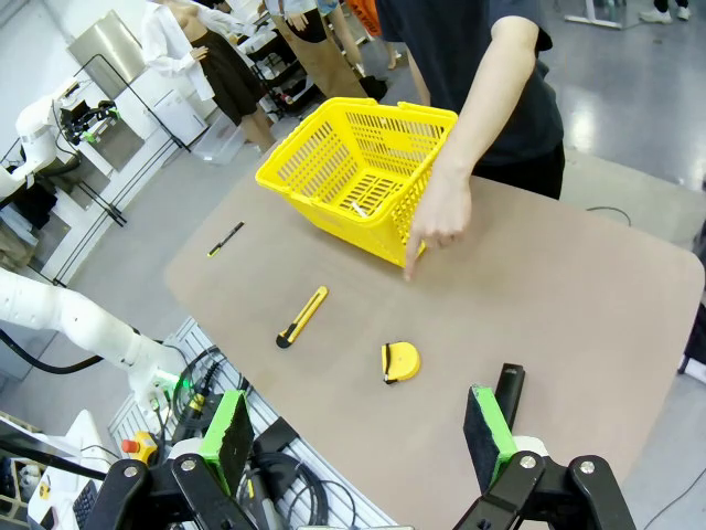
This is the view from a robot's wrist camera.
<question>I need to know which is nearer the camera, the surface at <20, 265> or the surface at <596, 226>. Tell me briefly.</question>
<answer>Looks like the surface at <596, 226>.</answer>
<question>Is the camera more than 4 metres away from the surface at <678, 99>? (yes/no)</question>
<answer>no</answer>
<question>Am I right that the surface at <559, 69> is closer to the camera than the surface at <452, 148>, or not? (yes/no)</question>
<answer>no</answer>
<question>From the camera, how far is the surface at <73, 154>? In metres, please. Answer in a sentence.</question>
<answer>The surface at <73, 154> sits about 3.05 metres away.</answer>
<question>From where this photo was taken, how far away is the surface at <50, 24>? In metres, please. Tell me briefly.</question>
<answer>2.41 metres from the camera.</answer>
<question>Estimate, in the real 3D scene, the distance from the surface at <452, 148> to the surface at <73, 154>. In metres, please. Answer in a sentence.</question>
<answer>My estimate is 3.90 metres.</answer>
